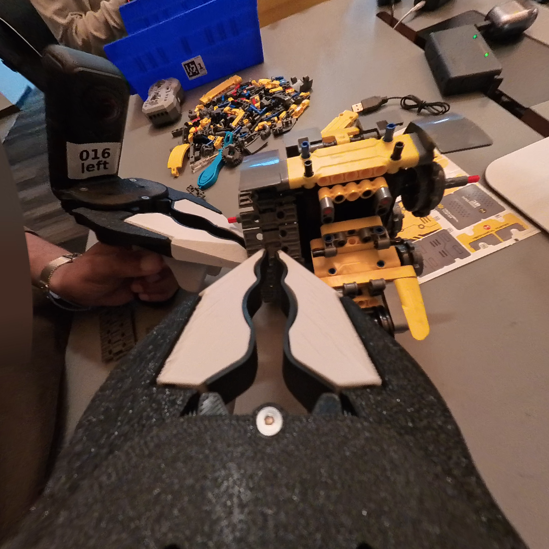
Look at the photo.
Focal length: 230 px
proximity winner point column 55, row 123 vs point column 268, row 303: point column 55, row 123
point column 55, row 123 to point column 268, row 303 straight line (millimeters): 209
point column 229, row 112 z distance from camera (millimeters): 403
